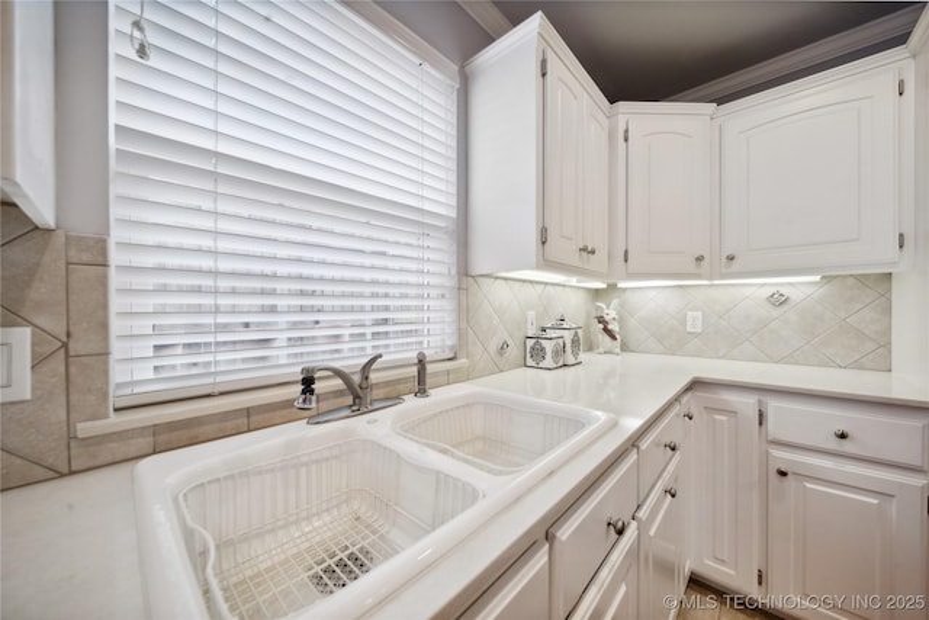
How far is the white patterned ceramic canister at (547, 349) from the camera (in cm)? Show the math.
Edges: (524, 351), (564, 351)
Real size ≈ 19.3 cm
Size in the image = 564 - 524 = 40 px
Focal length ≈ 350 px
Distance from the camera = focal length × real size / size in the image = 350 × 19.3 / 40 = 168.9 cm
